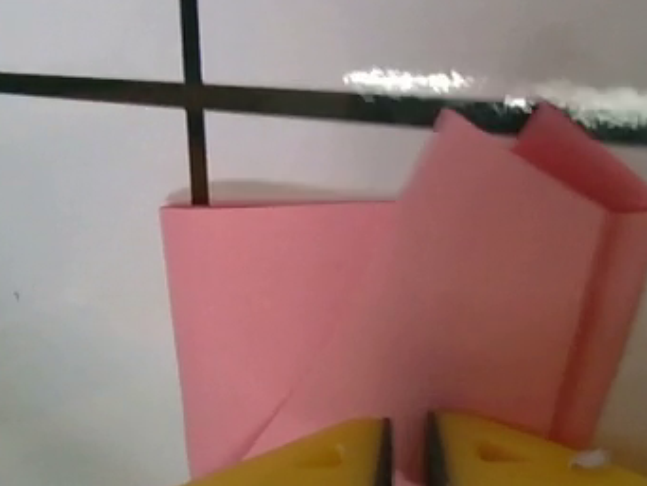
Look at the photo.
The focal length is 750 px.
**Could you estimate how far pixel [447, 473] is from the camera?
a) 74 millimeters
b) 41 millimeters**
a

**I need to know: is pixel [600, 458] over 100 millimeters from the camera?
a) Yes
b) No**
b

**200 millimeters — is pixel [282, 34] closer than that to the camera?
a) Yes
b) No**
a

